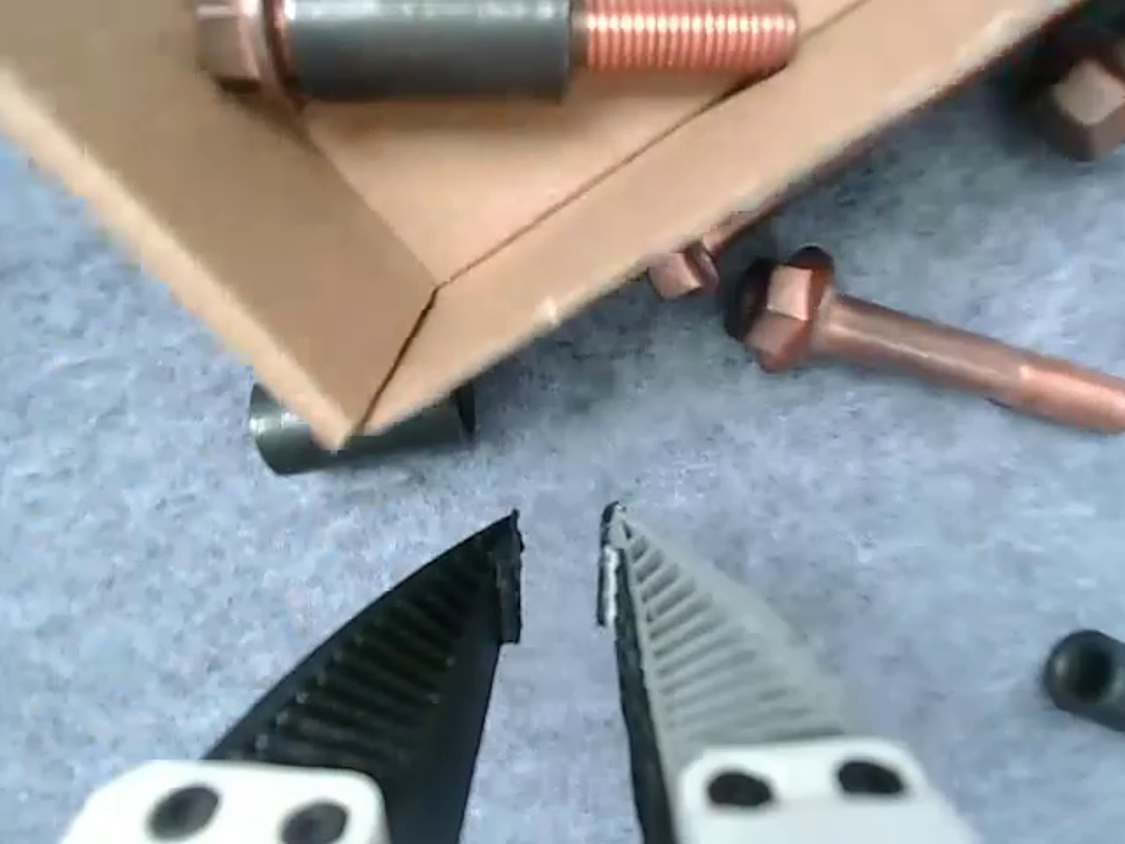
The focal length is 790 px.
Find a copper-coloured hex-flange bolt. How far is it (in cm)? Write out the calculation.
Location: (303, 48)
Edges: (199, 50), (795, 50)
Apparent size = 795 − 199 = 596 px
Actual size ≈ 7.5 cm
Depth = focal length × actual size / apparent size = 790 × 7.5 / 596 = 9.9 cm
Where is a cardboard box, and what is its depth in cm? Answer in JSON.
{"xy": [373, 254], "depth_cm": 11.5}
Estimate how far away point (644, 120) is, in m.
0.12
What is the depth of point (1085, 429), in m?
0.14
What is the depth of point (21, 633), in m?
0.17
